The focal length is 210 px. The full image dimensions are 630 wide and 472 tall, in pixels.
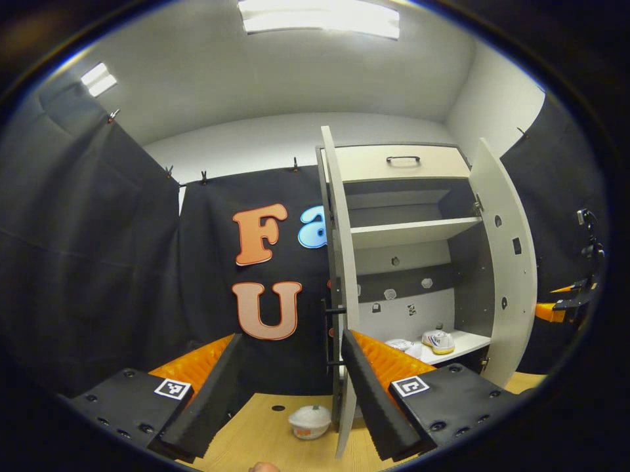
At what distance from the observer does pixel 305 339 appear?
0.837 m

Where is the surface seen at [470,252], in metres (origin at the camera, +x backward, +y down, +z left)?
(-0.636, 0.067, -0.596)

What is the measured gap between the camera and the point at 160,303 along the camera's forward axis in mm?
650

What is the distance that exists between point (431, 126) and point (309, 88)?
61.65 inches

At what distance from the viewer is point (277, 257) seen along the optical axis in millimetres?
947

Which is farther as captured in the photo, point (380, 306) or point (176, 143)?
point (176, 143)

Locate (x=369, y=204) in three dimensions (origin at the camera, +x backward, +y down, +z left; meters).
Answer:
(-0.777, -0.137, -0.212)

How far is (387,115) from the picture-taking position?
2078mm

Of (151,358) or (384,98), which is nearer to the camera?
(151,358)

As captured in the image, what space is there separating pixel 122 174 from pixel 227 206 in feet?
1.933

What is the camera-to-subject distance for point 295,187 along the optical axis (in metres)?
1.053

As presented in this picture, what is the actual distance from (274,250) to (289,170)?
503 mm

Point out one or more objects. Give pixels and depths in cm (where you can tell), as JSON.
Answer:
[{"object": "small white bowl", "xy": [309, 421]}, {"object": "pale shoe cabinet", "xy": [395, 164], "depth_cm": 59.6}]

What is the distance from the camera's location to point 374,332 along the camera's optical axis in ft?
2.276

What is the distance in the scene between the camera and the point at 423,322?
68.2 cm

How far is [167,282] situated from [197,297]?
0.573 ft

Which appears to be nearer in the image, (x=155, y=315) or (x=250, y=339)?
(x=155, y=315)

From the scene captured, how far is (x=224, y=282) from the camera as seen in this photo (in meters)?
0.925
